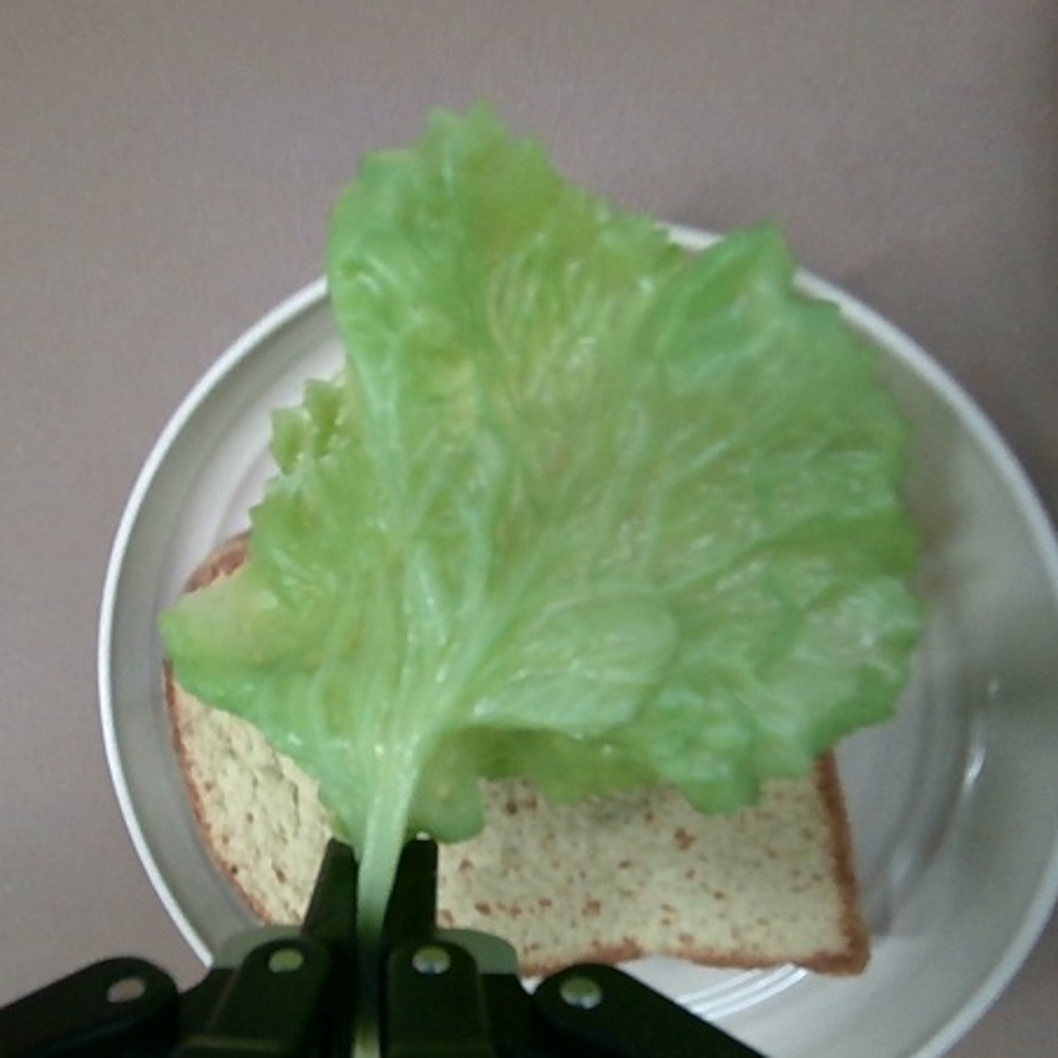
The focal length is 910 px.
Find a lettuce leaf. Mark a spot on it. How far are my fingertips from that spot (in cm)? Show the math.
Where the fingertips would meet: at (386, 895), depth ~ 16.4 cm
Lettuce leaf: at (569, 551), depth ~ 12.7 cm
Forward = object depth - fingertip depth = 12.7 - 16.4 = -3.7 cm
Right of the fingertips ~ 2.8 cm
Down from the fingertips ~ -6.2 cm
Straight-line distance = sqrt(forward**2 + right**2 + down**2) = sqrt((-3.7)**2 + 2.8**2 + (-6.2)**2) = 7.7 cm
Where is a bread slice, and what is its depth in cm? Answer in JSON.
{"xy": [628, 878], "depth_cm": 18.7}
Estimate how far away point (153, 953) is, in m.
0.249
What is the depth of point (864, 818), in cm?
18.8
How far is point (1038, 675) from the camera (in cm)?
16.1
